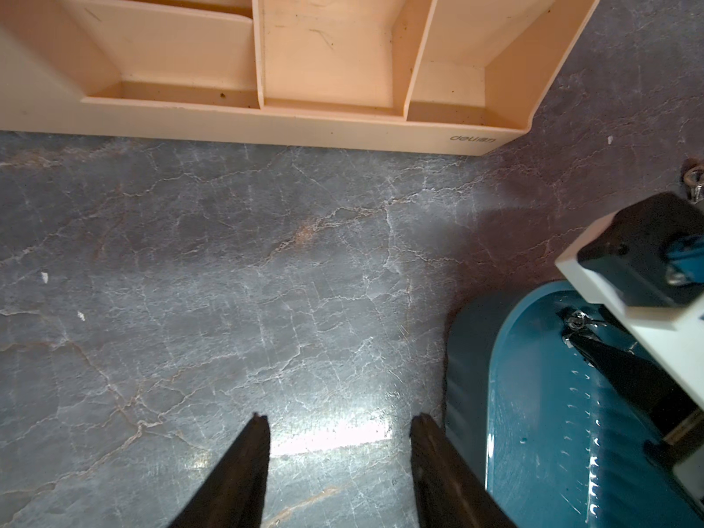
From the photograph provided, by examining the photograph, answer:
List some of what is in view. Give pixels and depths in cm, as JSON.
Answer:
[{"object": "beige slotted file organiser", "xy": [287, 69], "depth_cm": 16.7}]

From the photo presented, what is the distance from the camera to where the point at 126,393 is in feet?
0.584

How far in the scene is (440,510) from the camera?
2.85 inches

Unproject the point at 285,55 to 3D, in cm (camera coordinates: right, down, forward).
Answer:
(-3.8, -11.2, 16.7)

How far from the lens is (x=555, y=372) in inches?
9.77

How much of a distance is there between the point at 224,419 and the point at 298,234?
12.4cm

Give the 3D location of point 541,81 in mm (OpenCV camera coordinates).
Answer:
(110, -100, 177)

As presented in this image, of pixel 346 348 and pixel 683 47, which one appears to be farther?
pixel 683 47

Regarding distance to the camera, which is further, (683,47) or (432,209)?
(683,47)

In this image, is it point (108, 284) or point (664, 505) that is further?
point (664, 505)

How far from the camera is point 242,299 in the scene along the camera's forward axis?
19.4cm

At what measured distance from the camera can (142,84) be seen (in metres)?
0.164

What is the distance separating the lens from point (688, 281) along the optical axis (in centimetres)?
11.7

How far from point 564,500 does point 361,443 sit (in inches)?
7.11

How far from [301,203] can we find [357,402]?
0.450 ft

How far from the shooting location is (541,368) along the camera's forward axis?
24.5 centimetres

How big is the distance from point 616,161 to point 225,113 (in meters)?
0.315

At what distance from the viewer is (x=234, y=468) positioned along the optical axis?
0.233 ft
